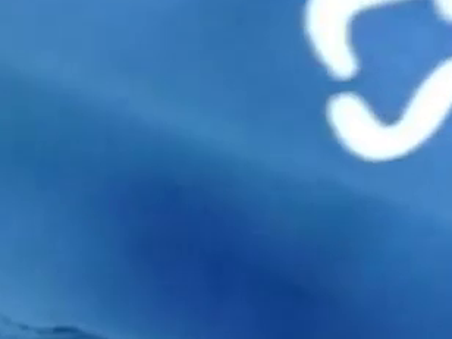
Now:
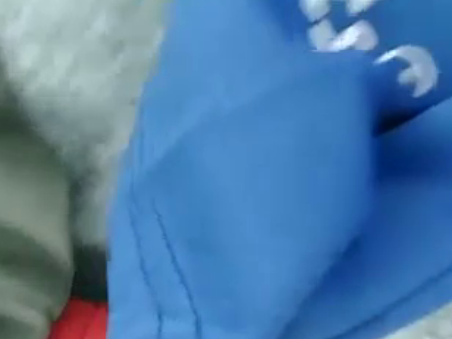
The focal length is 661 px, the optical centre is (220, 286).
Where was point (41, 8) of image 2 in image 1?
out of view
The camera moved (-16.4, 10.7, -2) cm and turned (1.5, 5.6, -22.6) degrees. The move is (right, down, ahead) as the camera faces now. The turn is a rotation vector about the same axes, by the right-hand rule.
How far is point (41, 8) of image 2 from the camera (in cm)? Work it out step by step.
In image 1: out of view, so can't triangulate
Estimated depth ~ 15.6 cm
